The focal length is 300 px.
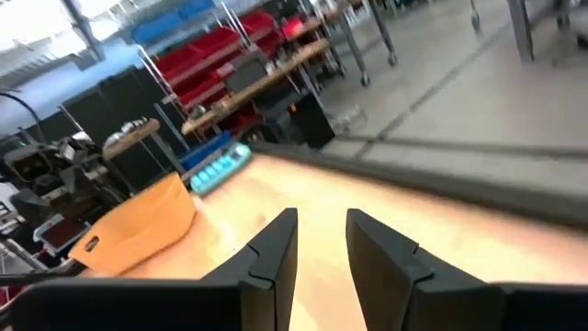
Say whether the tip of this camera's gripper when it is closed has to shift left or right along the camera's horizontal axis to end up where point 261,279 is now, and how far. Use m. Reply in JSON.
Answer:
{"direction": "left", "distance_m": 0.017}

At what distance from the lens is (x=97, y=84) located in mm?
3937

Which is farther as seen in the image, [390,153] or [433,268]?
[390,153]

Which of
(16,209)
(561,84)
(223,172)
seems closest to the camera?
(16,209)

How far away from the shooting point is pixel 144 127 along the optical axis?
8.053 ft

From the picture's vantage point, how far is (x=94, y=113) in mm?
3732

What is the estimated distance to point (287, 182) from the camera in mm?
494

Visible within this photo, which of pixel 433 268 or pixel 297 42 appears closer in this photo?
pixel 433 268

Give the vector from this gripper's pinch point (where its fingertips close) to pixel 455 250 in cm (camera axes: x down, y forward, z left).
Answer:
(4.6, 11.7, -11.2)

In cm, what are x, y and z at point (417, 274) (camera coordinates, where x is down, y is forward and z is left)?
(2.2, 6.0, -2.5)

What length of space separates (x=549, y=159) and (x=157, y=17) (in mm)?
3791

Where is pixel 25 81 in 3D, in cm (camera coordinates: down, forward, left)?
(-112.7, 389.7, 359.5)

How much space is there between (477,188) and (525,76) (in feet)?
7.82

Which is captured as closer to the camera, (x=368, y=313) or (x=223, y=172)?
(x=368, y=313)

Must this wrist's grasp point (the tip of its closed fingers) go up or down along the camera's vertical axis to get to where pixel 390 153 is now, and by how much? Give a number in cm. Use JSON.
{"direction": "up", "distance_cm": 11.5}

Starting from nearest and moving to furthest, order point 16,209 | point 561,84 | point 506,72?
point 16,209 → point 561,84 → point 506,72

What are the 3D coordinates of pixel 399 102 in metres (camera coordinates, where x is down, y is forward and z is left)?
(-0.609, 2.827, -0.990)

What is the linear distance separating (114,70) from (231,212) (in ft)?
14.84

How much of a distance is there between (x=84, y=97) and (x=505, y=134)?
4405 mm

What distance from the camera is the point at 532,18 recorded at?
2189 mm

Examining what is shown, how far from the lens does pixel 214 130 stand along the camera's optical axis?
3.38m

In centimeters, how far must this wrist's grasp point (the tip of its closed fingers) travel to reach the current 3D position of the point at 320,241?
22.1

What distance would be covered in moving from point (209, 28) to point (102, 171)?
11.426ft

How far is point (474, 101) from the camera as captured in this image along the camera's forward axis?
2131mm

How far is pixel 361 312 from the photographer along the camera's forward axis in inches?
8.83

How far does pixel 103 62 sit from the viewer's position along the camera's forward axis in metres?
4.05

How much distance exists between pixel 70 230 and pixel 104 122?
1970 millimetres
